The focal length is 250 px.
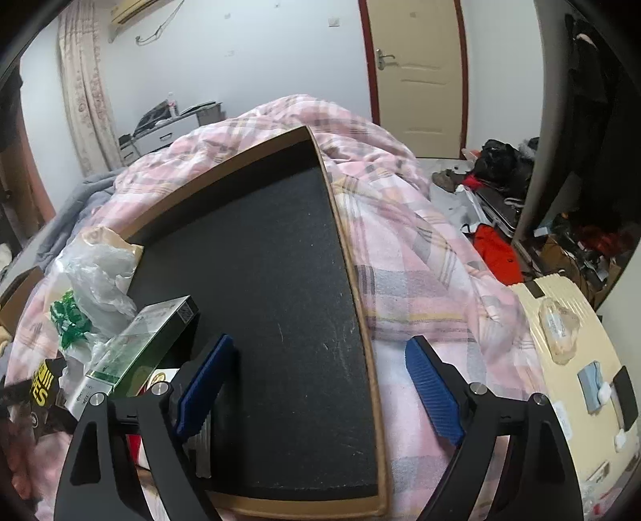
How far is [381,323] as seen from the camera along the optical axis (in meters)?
0.113

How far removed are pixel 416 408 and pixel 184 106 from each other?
2.236 m

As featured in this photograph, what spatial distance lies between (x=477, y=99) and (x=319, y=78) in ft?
3.999

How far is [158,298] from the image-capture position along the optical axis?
0.169m

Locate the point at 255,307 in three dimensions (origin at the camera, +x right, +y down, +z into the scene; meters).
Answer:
(-0.037, 0.019, 0.133)

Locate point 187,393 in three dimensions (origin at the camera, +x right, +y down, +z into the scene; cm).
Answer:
(-4.4, 3.9, 6.6)

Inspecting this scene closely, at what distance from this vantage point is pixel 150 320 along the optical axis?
0.417 ft

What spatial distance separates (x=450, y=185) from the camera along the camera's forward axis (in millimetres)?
1216

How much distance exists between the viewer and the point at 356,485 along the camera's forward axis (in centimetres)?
6.6

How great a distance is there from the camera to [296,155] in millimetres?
227

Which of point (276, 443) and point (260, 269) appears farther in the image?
point (260, 269)

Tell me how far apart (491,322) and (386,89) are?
1.910m

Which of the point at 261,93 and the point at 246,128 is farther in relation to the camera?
the point at 261,93

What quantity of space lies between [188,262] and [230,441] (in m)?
0.142

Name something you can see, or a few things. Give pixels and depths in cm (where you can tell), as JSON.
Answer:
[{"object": "green carton", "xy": [148, 337], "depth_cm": 10.8}, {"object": "shallow cardboard box", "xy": [281, 249], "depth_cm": 15.4}, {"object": "pink plaid quilt", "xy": [421, 257]}]

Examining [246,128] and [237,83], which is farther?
[237,83]

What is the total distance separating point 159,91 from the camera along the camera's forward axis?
4.096 ft

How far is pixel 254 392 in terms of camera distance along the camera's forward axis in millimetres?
102
